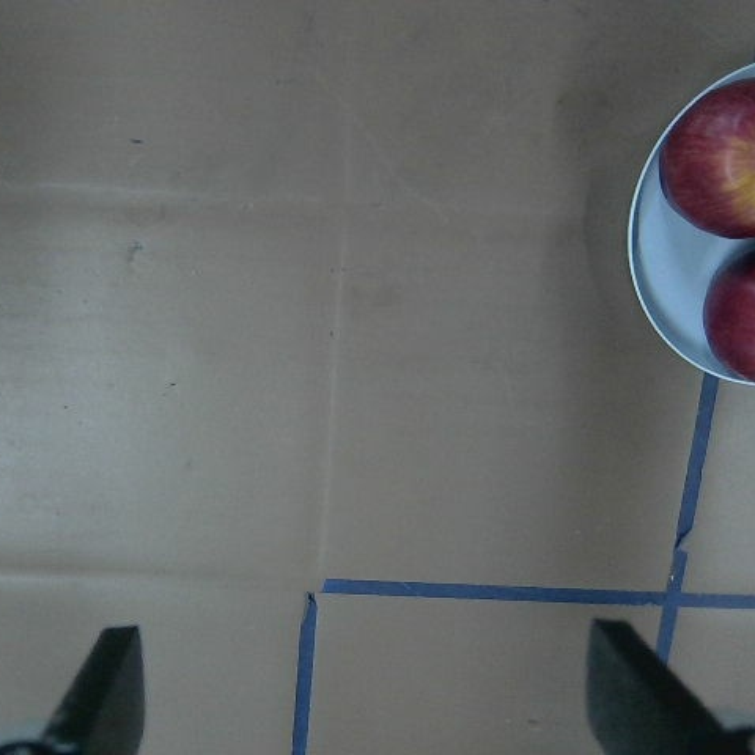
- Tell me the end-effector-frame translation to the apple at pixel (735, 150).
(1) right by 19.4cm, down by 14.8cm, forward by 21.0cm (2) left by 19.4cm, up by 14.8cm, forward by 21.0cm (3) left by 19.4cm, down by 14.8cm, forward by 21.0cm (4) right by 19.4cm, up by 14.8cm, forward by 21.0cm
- (4)
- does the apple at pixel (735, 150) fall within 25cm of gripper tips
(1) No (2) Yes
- (1)
